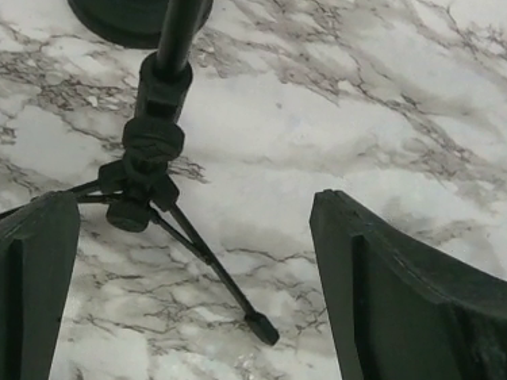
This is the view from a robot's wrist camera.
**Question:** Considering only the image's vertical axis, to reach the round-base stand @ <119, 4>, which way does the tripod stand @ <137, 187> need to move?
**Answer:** up

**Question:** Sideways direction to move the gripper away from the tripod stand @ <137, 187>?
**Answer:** right

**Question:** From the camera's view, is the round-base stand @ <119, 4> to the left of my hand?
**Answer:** yes

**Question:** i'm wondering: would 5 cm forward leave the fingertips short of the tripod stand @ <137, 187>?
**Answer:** yes

